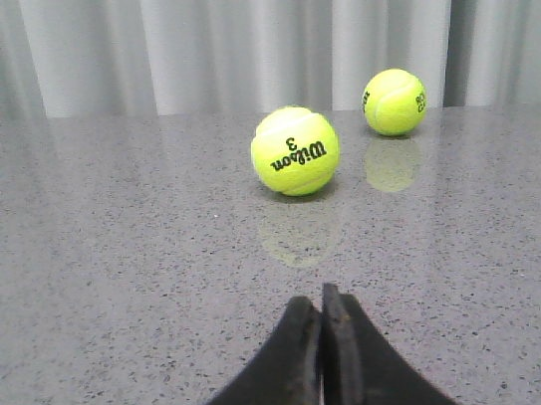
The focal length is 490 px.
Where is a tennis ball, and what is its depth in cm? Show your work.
Location: (295, 143)
Endpoints: (295, 106), (295, 195)
Span in the image = 195 − 106 = 89 px
Actual span ≈ 6.5 cm
Distance from the camera = focal length × actual span ÷ span in the image = 490 × 6.5 ÷ 89 = 35.8 cm
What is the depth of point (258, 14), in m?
0.59
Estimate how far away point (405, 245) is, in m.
0.31
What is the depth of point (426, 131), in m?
0.55
